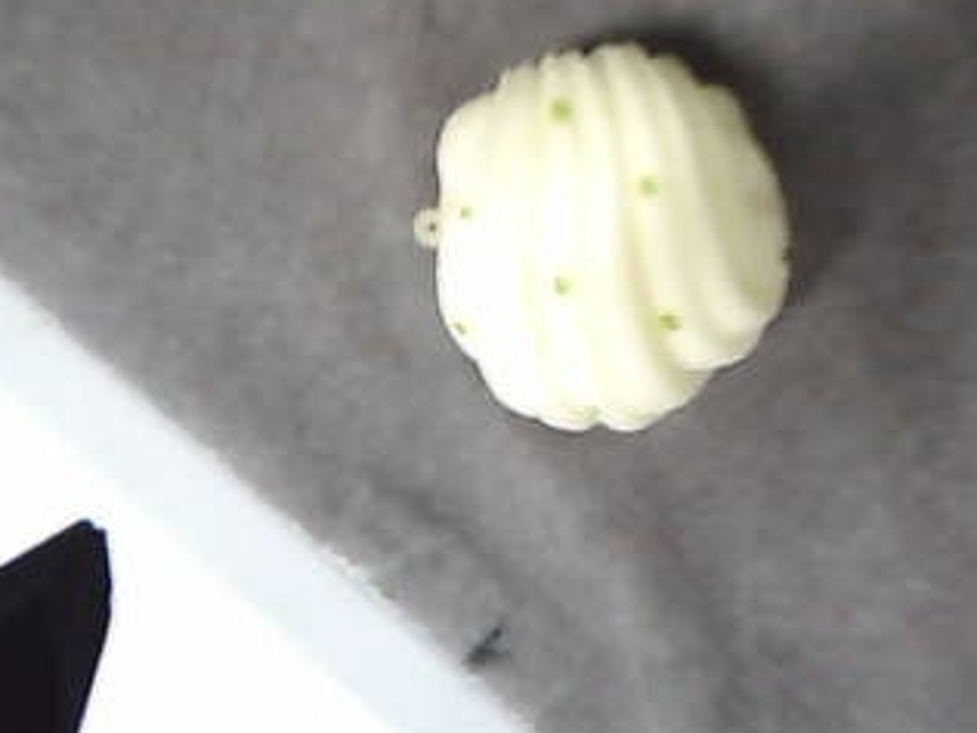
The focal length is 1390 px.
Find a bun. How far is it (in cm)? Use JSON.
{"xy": [613, 236], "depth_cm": 19.7}
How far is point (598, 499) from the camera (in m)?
0.23
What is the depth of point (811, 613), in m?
0.23
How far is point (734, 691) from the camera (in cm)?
23.3
